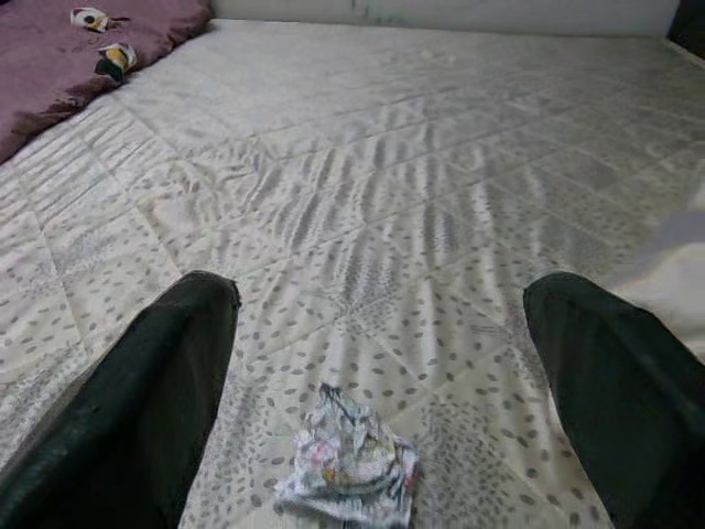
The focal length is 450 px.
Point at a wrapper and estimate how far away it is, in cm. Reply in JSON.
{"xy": [350, 468], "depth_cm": 26.6}
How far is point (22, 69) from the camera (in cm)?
82.8
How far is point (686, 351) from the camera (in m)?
0.067
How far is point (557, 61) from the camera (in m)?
0.987
